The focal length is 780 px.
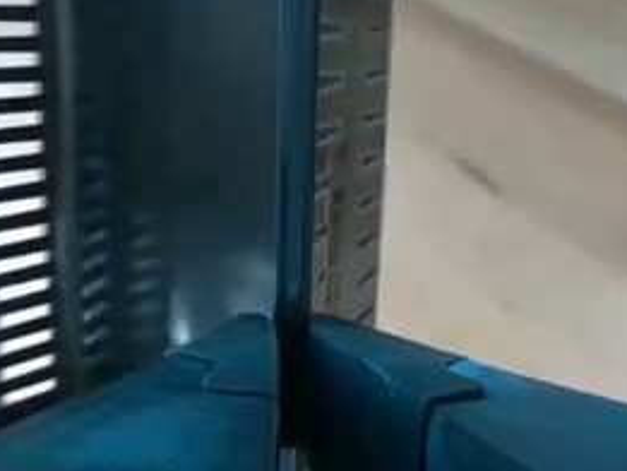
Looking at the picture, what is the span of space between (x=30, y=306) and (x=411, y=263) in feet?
0.554

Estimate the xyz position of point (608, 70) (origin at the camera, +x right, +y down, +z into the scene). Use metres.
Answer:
(0.097, -0.055, 0.269)

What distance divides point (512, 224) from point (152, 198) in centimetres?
16.5

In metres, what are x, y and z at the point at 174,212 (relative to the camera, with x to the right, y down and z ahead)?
(-0.035, -0.006, 0.193)

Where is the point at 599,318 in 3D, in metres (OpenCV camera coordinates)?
(0.103, 0.030, 0.297)

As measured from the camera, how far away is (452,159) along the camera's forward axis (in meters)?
0.321

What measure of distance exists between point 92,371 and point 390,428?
5.92 inches

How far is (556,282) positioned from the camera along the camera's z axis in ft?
0.996

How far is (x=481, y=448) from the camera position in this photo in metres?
0.057

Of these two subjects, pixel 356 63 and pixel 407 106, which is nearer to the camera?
pixel 356 63

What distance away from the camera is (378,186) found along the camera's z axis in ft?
0.500

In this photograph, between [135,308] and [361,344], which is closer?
[361,344]

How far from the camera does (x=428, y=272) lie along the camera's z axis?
0.318 m

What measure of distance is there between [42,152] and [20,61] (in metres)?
0.023

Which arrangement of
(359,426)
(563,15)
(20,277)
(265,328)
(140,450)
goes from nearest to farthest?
(140,450) → (359,426) → (265,328) → (20,277) → (563,15)

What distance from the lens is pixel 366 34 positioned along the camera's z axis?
133 millimetres

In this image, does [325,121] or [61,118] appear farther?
[61,118]

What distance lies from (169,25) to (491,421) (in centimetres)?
14.9

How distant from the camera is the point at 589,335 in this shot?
11.71 inches

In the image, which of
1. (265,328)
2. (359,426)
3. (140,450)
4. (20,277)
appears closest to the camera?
(140,450)

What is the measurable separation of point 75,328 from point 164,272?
0.099 feet

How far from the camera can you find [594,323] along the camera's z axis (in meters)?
0.298

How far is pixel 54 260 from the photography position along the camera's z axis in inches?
7.79
